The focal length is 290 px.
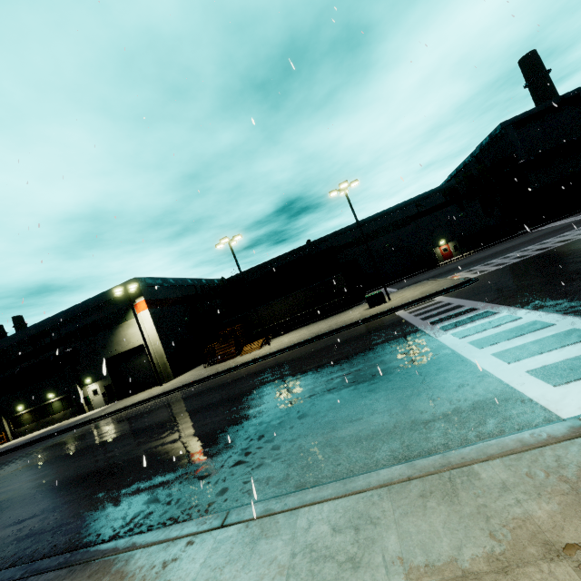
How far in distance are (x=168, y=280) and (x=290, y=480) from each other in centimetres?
3271

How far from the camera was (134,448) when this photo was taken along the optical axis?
436 inches

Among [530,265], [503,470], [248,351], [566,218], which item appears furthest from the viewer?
[566,218]

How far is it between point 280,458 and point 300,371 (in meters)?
6.72

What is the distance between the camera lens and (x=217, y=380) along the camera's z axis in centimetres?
1923

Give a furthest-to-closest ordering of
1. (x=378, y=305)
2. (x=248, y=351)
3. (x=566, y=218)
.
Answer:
(x=566, y=218)
(x=248, y=351)
(x=378, y=305)

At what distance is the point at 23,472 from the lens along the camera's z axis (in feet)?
48.5

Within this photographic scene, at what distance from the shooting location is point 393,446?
5.02 metres

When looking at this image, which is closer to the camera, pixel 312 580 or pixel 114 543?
pixel 312 580

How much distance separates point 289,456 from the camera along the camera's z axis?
6.07 metres

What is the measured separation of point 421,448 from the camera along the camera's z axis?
15.3 feet

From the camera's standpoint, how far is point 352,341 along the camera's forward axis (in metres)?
14.7

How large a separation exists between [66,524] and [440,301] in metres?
17.1

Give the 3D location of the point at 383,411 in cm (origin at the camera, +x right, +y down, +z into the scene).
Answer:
(204, 265, 636)

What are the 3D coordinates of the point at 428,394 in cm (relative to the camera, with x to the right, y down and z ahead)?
(300, 227, 634)

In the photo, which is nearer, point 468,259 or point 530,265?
point 530,265

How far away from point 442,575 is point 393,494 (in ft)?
3.60

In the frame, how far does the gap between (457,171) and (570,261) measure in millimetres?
54706

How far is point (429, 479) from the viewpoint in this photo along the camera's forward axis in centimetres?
362

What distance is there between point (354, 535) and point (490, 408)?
10.8 ft

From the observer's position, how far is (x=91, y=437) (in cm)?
1705

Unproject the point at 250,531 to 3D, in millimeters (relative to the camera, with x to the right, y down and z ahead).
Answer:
(-551, 3285, 3959)
